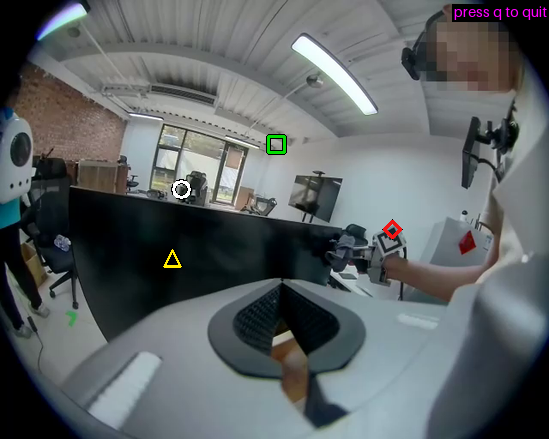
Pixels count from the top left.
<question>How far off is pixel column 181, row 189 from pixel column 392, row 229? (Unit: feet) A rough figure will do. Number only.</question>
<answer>13</answer>
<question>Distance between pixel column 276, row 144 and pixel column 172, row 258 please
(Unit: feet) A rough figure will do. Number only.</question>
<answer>16</answer>
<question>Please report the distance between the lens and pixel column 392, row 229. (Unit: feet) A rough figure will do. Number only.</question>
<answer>1</answer>
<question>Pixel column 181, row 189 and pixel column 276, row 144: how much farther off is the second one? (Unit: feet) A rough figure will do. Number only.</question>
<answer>5</answer>
